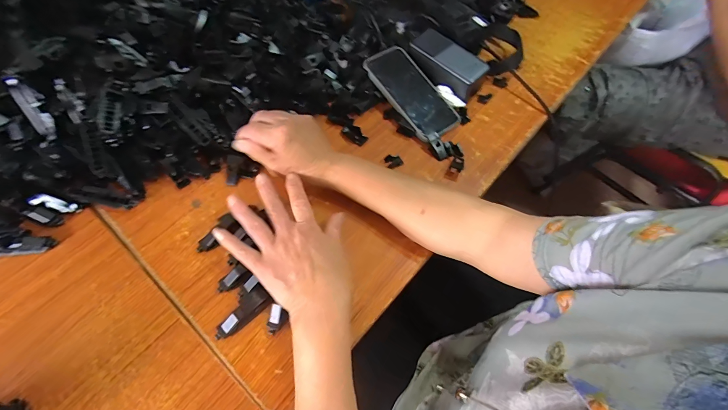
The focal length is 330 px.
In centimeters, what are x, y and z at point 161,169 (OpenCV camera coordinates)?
(-26.8, -4.7, 43.3)

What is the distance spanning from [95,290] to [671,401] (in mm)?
496

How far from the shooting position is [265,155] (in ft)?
1.326

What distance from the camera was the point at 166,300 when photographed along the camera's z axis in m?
0.365

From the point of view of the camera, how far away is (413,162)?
1.561 feet

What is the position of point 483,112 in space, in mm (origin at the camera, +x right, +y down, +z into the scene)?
(198, -153, 542)

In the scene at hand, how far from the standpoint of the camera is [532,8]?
701 millimetres

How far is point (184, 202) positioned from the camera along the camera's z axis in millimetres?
426

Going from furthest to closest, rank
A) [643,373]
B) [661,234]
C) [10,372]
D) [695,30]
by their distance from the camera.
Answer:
[695,30] > [10,372] > [661,234] > [643,373]

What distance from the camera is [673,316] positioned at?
191mm

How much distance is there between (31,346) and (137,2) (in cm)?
43.2

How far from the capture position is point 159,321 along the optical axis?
1.165 ft

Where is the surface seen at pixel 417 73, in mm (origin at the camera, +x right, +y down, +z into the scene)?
(86, -213, 533)

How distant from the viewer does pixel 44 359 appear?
333 millimetres

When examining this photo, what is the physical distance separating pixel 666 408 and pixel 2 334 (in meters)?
0.557

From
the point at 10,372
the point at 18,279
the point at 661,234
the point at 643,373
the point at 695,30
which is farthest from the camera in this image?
the point at 695,30

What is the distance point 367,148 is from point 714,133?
0.812m

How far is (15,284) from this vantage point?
369mm

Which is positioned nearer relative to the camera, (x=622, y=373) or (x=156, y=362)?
(x=622, y=373)

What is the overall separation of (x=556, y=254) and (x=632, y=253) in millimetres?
60

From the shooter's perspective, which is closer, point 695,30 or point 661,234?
point 661,234

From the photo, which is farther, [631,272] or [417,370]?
[417,370]

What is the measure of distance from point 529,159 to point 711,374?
1215 mm
